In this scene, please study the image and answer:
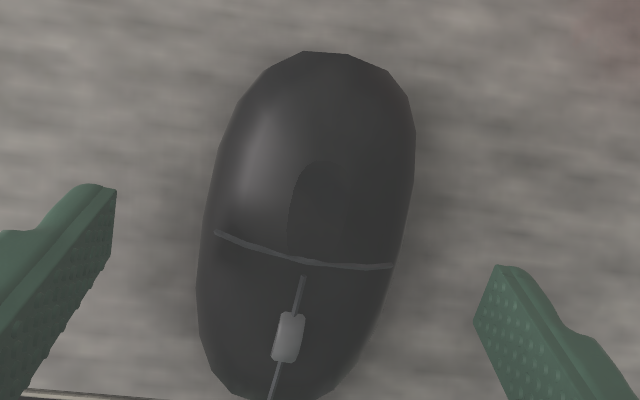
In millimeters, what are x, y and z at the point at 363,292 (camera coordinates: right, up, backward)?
(12, -26, -161)

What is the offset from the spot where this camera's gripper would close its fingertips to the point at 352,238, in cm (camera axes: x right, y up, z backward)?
(1.3, 0.5, -0.2)

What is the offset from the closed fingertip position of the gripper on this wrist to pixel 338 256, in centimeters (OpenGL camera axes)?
(0.9, 0.1, -0.2)

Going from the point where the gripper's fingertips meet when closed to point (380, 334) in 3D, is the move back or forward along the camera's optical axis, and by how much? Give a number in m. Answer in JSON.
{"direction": "forward", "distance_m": 0.040}

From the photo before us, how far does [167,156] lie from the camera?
0.181 m

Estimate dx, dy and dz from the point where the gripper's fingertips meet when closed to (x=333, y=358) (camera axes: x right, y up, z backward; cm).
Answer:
(0.8, -3.1, -1.7)

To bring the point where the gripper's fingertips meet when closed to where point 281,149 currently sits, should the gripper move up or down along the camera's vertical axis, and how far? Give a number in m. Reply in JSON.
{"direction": "up", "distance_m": 0.029}

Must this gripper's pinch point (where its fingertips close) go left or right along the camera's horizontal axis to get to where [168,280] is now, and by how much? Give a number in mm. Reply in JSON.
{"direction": "left", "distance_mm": 45}

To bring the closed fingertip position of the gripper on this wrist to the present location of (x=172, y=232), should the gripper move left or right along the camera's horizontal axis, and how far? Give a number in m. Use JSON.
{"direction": "left", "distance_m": 0.044}

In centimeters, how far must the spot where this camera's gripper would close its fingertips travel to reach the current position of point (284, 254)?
0.6

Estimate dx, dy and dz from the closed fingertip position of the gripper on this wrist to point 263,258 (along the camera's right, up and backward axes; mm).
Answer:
(-12, 0, -2)

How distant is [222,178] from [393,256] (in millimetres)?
55

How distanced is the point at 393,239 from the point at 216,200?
5.2 centimetres

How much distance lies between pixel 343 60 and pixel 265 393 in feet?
0.337

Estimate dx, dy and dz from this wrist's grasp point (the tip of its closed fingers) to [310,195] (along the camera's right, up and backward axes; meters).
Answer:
(0.001, 0.017, 0.003)

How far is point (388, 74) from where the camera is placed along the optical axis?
15.8 cm

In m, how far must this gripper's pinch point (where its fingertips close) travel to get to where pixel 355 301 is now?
0.021

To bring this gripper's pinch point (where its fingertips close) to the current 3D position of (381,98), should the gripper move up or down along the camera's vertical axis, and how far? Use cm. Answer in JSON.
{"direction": "up", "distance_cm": 4.4}

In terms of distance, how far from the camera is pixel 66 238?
0.116 meters

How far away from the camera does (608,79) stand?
196 millimetres
